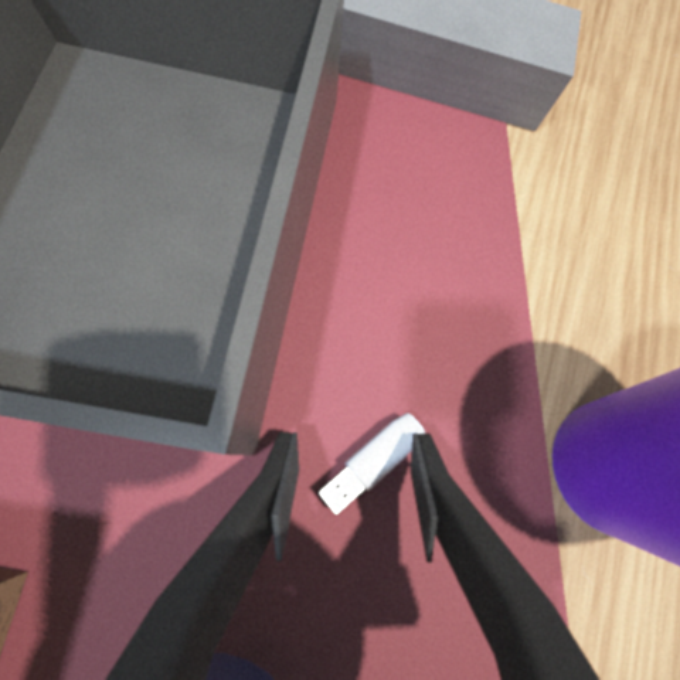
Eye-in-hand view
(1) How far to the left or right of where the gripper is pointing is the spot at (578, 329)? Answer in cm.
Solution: It comes to 8.9 cm to the right.
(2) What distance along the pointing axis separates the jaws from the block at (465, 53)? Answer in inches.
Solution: The block at (465, 53): 3.5 in.
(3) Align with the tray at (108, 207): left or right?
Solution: Easy: left.
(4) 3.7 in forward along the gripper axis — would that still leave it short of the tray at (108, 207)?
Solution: No
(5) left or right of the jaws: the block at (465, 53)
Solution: Right, that's it.
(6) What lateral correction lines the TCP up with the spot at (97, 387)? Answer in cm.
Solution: Best guess: 8.5 cm to the left.
